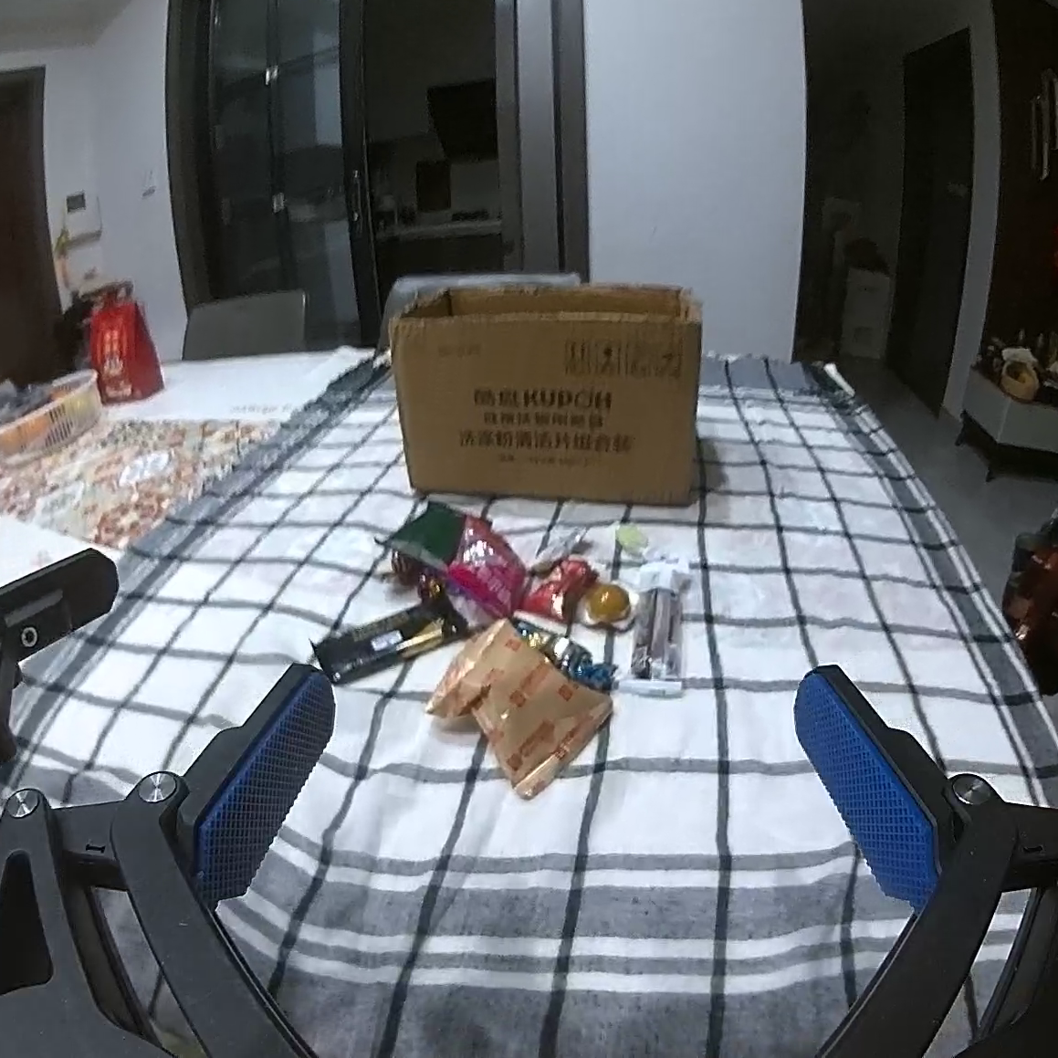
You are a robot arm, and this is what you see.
**Question:** how far apart the red gift bag at pixel (124, 350) and the green packet at pixel (424, 529)
A: 84 cm B: 53 cm C: 133 cm D: 34 cm
**Answer:** A: 84 cm

**Question:** how far apart the pink packet at pixel (485, 572) and the open cardboard box at pixel (549, 394)
A: 31 cm B: 7 cm C: 15 cm D: 65 cm
**Answer:** C: 15 cm

**Question:** how far apart the yellow round sweet at pixel (611, 603) and the black bar at pixel (393, 643)
A: 26 cm B: 13 cm
**Answer:** B: 13 cm

**Question:** how far apart the dark stick pack at pixel (658, 643) and the checked tablecloth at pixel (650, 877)
A: 13 cm B: 3 cm C: 6 cm
**Answer:** A: 13 cm

**Question:** Who's closer to the camera, the open cardboard box or the black bar?
A: the open cardboard box B: the black bar
**Answer:** B: the black bar

**Question:** Depth of the yellow round sweet from the viewer?
A: 19 cm B: 34 cm
**Answer:** B: 34 cm

**Question:** Find the distance between the dark stick pack and the camera.
A: 54 cm B: 30 cm C: 17 cm
**Answer:** B: 30 cm

**Question:** how wide the open cardboard box is?
A: 23 cm B: 13 cm
**Answer:** A: 23 cm

